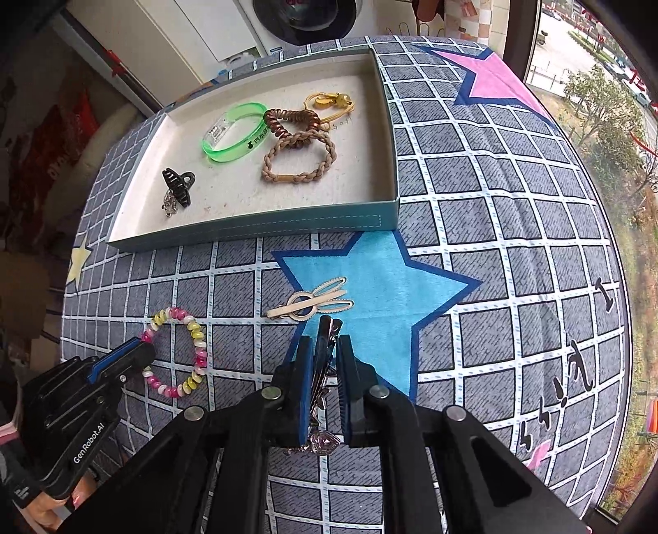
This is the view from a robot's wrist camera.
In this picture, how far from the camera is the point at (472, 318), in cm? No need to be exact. 14
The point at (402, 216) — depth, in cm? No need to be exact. 16
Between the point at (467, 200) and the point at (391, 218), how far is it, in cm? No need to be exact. 7
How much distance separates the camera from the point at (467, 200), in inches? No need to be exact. 6
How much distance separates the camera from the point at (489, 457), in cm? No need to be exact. 4
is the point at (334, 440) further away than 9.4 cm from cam yes
